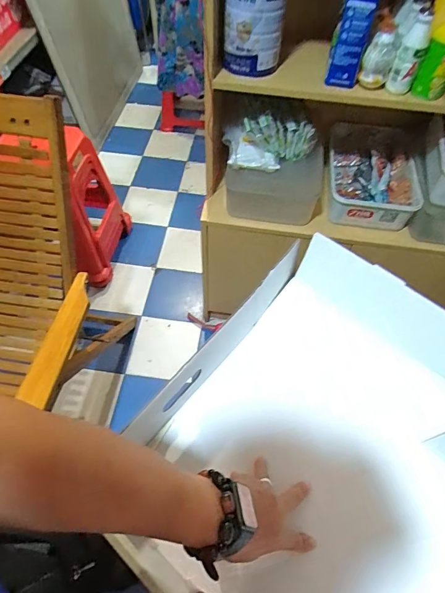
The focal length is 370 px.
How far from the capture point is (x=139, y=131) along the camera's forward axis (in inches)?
78.53

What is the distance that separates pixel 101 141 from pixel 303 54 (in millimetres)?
1432

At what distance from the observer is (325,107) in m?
1.094

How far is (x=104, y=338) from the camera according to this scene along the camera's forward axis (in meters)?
1.119

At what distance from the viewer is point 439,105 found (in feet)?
2.637

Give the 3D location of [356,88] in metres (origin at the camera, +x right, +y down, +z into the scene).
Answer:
(0.287, -0.447, 0.791)

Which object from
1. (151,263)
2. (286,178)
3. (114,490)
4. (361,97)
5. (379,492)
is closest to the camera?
(114,490)

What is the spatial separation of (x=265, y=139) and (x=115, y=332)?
2.443ft

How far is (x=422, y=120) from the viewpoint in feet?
3.395

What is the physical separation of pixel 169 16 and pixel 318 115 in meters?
1.081

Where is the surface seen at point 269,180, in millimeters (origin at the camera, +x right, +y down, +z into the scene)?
(120, -301, 951)

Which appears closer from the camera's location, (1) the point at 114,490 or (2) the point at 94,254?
(1) the point at 114,490

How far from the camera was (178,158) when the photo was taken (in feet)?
6.362

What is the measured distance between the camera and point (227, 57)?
2.533ft

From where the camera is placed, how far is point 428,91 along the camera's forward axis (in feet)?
2.503

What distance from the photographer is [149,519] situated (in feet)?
0.933

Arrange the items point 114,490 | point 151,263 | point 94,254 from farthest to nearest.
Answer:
point 151,263 → point 94,254 → point 114,490

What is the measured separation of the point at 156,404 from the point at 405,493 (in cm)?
33.8

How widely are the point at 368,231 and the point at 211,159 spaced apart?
470mm

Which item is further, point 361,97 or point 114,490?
point 361,97

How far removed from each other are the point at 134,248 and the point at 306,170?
3.072 feet

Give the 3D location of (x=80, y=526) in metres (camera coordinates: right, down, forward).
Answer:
(-0.096, 0.156, 0.249)

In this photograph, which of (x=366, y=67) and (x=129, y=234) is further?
(x=129, y=234)
